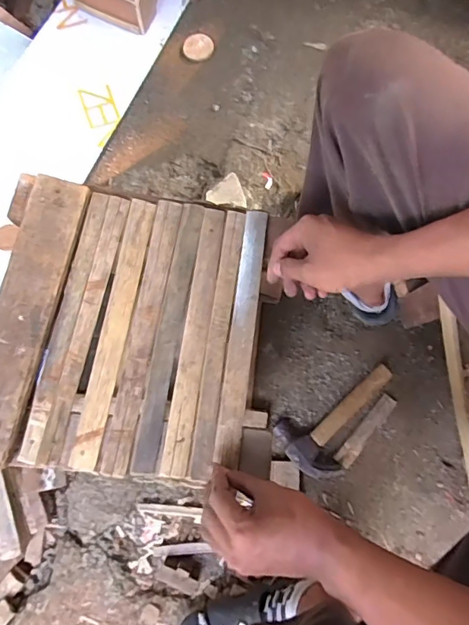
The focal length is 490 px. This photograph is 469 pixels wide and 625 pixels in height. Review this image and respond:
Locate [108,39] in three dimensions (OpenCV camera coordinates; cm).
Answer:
(-25.5, -56.0, 95.9)

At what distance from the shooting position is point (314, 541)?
1.471 ft

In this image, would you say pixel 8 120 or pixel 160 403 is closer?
pixel 160 403

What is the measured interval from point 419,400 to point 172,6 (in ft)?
3.012

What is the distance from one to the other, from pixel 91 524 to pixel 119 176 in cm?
61.4

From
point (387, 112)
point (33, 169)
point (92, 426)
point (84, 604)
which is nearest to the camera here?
point (387, 112)

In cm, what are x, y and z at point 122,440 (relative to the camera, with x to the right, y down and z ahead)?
(-11.6, 13.0, 54.0)

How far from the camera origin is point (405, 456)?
0.833 m

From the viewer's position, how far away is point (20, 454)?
1.772ft

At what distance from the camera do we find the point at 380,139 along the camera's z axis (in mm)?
414

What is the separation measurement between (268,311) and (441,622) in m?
0.580

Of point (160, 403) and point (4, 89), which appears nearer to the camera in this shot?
point (160, 403)

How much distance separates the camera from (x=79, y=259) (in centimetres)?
56.1

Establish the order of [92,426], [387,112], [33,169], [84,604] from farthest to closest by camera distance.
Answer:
[33,169]
[84,604]
[92,426]
[387,112]

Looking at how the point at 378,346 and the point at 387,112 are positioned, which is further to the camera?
the point at 378,346

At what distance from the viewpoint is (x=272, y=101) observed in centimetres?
92.7

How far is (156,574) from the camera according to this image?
85.5 centimetres

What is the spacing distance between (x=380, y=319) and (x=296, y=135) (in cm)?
38.4

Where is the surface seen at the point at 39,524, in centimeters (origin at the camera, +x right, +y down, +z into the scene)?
(-31.6, 33.9, 86.4)

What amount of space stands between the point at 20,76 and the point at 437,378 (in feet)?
3.189

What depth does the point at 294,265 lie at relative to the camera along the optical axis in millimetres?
494

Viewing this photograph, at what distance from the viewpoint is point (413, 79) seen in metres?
0.389

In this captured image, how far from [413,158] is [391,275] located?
0.345ft
